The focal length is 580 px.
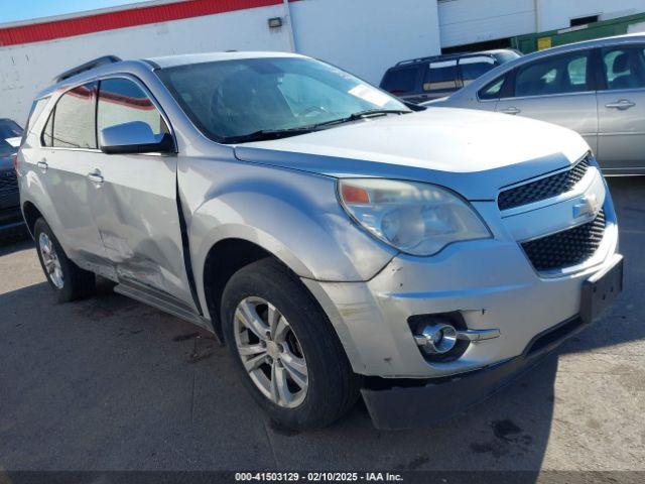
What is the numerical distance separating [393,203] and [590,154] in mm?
1371

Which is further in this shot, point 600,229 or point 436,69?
point 436,69

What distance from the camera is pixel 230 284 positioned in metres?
2.65

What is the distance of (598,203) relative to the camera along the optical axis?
2.61 metres

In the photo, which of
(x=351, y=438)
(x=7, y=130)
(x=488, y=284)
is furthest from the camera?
(x=7, y=130)

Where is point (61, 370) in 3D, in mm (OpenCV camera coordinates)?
(-1674, 826, 3707)

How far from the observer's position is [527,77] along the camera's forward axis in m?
6.52

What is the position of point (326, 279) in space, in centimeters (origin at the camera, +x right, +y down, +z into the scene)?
(1, 14, 218)

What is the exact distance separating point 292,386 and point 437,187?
116 cm

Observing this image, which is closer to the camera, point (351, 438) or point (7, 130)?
point (351, 438)

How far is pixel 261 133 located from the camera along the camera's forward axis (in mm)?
2922

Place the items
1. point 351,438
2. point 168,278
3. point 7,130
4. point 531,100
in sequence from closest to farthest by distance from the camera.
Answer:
point 351,438 < point 168,278 < point 531,100 < point 7,130

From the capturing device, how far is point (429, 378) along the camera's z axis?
220 cm

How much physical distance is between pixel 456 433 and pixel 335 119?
5.73 feet

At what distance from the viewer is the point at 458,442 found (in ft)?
8.14

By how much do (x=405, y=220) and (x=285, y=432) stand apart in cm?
123

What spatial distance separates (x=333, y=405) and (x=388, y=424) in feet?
0.85

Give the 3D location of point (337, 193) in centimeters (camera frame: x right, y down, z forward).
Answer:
(6, -19, 221)

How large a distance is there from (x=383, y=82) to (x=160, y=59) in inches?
315

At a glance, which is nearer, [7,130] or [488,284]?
[488,284]

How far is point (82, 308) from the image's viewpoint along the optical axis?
4.86 metres

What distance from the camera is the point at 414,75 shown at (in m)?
10.4

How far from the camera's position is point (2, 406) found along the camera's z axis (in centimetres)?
335
